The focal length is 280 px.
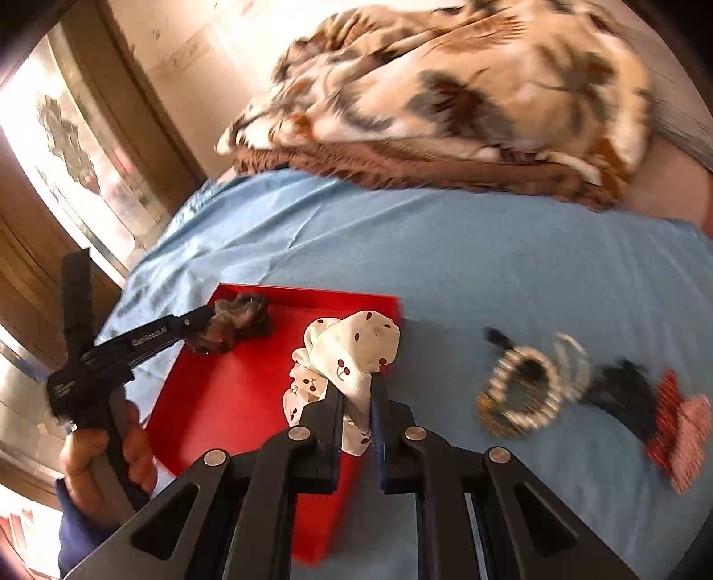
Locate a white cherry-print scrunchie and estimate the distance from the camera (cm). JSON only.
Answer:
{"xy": [352, 353], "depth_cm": 12.2}

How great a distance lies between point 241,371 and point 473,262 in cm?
28.3

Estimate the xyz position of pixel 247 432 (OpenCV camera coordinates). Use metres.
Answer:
(-0.100, 0.120, 0.233)

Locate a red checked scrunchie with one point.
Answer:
[682, 428]

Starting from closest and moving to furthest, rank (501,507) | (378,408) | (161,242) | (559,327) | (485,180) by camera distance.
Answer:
(501,507) → (378,408) → (559,327) → (485,180) → (161,242)

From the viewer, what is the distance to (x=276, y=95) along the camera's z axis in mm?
424

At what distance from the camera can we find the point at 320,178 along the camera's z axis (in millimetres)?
449

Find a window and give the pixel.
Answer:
(67, 147)

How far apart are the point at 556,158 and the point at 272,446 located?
451mm

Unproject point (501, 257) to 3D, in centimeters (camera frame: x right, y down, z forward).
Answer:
(17.1, -5.7, 27.4)

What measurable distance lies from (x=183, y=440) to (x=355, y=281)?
0.274m

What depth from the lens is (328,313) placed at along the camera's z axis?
289mm

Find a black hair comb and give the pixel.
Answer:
[624, 388]

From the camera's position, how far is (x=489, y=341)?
0.705ft

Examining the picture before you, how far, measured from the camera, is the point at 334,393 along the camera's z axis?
0.353 ft

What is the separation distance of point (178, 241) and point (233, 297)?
34.9 centimetres

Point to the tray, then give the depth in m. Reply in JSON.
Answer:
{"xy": [223, 402], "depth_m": 0.259}

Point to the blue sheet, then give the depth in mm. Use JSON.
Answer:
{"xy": [468, 268], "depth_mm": 279}

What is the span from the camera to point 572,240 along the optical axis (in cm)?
25.5

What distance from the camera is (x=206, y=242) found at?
47.8 cm

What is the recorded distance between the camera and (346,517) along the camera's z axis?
0.171m

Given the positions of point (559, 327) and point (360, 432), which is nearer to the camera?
point (360, 432)

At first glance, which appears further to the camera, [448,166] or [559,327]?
[448,166]
